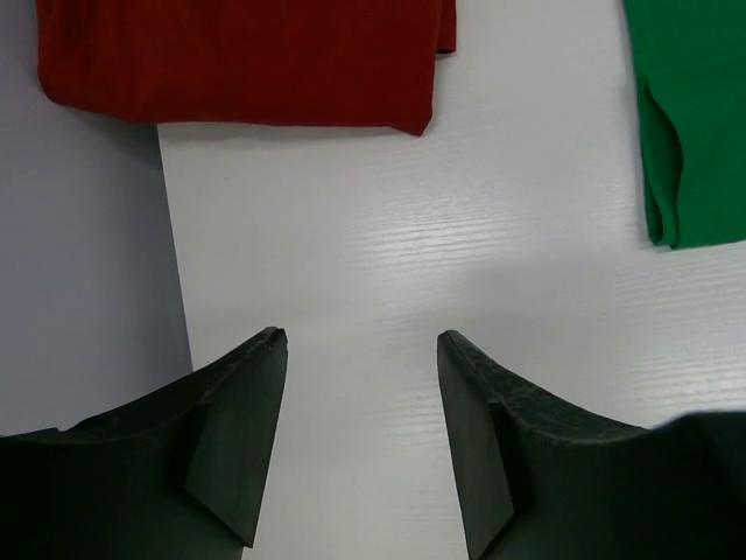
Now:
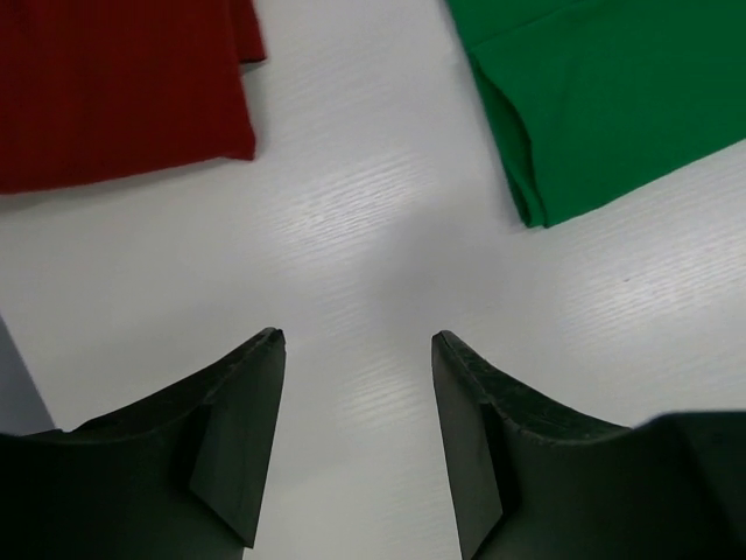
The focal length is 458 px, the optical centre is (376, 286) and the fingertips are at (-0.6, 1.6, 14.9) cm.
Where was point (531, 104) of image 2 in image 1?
[689, 130]
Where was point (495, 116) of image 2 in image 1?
[650, 135]
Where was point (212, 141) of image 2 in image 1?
[386, 110]
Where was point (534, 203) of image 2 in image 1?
[669, 223]
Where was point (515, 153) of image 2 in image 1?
[662, 173]
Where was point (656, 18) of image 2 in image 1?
out of view
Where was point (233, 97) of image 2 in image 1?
[424, 73]
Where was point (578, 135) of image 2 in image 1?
[729, 168]
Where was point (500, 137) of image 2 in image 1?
[649, 155]
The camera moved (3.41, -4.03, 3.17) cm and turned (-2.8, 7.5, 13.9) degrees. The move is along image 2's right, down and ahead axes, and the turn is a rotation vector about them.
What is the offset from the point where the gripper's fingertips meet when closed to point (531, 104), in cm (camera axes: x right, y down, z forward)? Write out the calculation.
Same point in image 1: (689, 130)
Lens distortion: small
With the camera's turn undone = (689, 130) rotated by (2.8, -7.5, -13.9) degrees = (568, 56)
Parallax in y = 56 - 104 = -48 px
Pixels from centre = 56 - 286 = -230 px
Depth = (focal length * move down - pixels from centre * move ahead) / parallax = (458 * (-4.03) - (-230) * 3.17) / (-48) = (-1845.74 - (-729.1)) / (-48) = -1116.64 / (-48) = 23.3 cm
Right of the camera = (x - centre x) * depth / focal length = (531 - 376) * 23.3 / 458 = 7.9 cm
Down from the camera = (y - centre y) * depth / focal length = (104 - 286) * 23.3 / 458 = -9.3 cm
From the fingertips = (right, down, depth) - fingertips = (7.9, -9.3, 23.3) - (-0.6, 1.6, 14.9) = (8.5, -10.9, 8.4) cm
Between the fingers? no
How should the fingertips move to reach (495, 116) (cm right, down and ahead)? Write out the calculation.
Same point in image 1: (650, 135)
Lens distortion: small
With the camera's turn undone = (650, 135) rotated by (2.8, -7.5, -13.9) degrees = (535, 68)
Parallax in y = 68 - 116 = -48 px
Pixels from centre = 68 - 286 = -218 px
Depth = (focal length * move down - pixels from centre * move ahead) / parallax = (458 * (-4.03) - (-218) * 3.17) / (-48) = (-1845.74 - (-691.06)) / (-48) = -1154.68 / (-48) = 24.1 cm
Right of the camera: about 6.4 cm
Down from the camera: about -9.1 cm
From the fingertips = (right, down, depth) - fingertips = (6.4, -9.1, 24.1) - (-0.6, 1.6, 14.9) = (7.0, -10.7, 9.2) cm
Between the fingers? no
